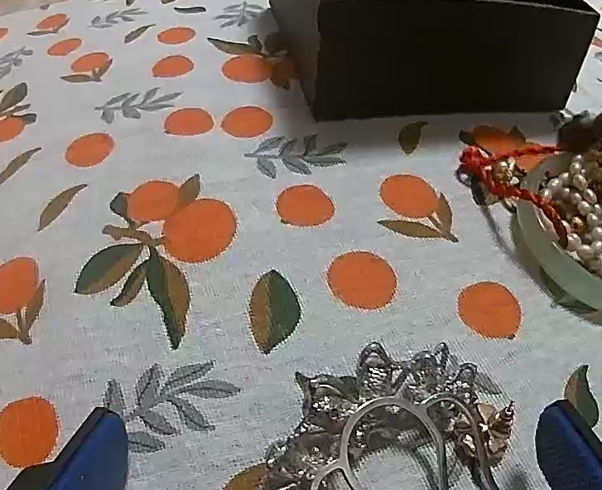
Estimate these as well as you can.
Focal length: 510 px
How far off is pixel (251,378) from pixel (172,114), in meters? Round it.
About 0.12 meters.

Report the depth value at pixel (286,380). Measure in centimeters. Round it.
About 13 centimeters.

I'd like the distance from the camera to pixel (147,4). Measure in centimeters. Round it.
About 29 centimeters.

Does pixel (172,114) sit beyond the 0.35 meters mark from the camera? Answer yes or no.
No.

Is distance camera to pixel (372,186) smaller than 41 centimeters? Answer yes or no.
Yes.

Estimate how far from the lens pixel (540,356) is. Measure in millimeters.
About 136 millimeters.

